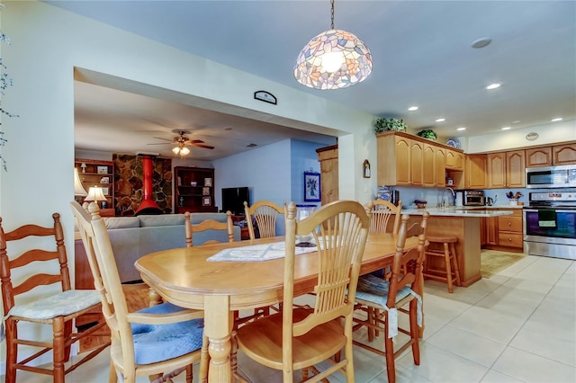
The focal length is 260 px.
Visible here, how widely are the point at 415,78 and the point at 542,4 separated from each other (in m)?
1.20

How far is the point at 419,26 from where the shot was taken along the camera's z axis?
2109mm

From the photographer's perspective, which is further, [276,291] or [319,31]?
[319,31]

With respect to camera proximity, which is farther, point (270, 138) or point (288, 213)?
point (270, 138)

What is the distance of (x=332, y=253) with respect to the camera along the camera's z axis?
3.66 ft

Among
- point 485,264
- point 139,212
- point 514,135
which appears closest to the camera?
point 485,264

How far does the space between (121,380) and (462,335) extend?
2339 millimetres

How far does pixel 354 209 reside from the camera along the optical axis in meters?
1.09

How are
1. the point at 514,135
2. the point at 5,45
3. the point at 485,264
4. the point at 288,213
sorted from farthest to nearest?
1. the point at 514,135
2. the point at 485,264
3. the point at 5,45
4. the point at 288,213

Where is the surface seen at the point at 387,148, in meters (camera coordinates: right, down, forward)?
(1.60, -0.69, 4.25)

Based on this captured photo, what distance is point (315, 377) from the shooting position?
1125 mm

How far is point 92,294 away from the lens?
5.41ft

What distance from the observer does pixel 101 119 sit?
14.4 ft

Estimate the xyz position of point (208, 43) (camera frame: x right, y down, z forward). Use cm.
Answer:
(-70, -129, 231)

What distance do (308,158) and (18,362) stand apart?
534 cm

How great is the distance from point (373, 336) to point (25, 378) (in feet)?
7.62

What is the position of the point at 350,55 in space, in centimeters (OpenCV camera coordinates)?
(38, -82, 160)

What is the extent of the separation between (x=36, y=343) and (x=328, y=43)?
7.81 ft

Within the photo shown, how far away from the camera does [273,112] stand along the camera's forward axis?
304cm

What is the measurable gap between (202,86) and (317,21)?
1192 mm

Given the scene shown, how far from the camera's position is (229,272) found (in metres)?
1.21

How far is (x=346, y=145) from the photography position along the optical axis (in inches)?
160

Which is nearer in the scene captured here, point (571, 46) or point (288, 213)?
point (288, 213)
